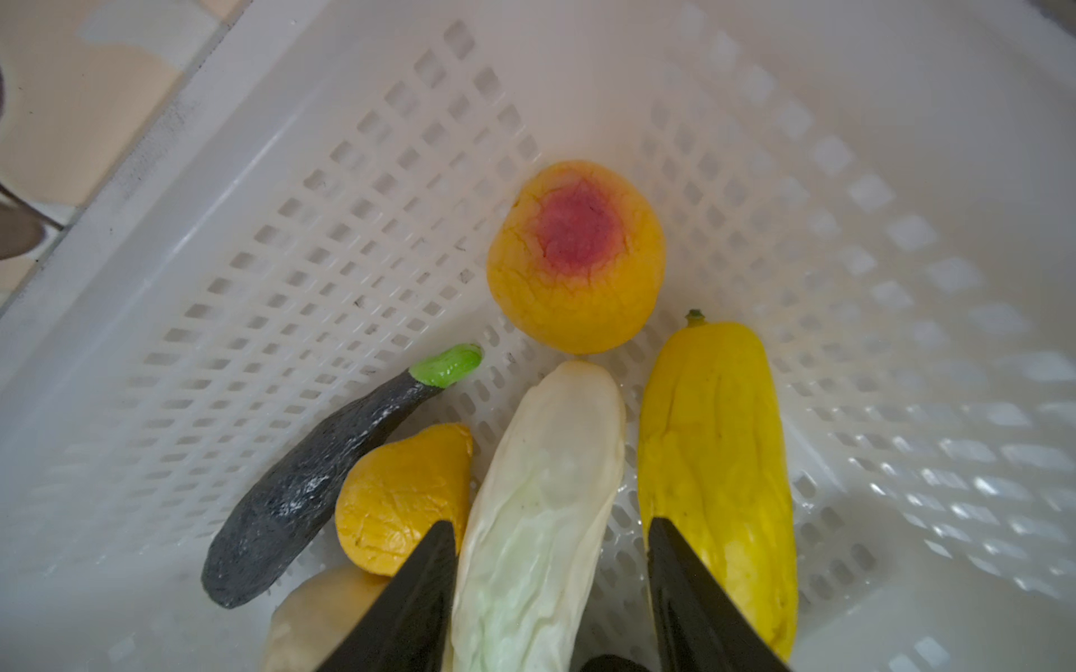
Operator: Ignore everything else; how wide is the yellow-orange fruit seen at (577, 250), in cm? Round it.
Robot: 6 centimetres
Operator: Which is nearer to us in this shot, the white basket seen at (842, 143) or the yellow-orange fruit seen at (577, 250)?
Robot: the white basket
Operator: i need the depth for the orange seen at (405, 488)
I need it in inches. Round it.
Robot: 5 inches
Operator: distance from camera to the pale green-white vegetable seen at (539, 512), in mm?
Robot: 132 millimetres
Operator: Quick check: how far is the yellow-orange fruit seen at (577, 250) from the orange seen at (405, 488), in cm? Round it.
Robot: 10 centimetres
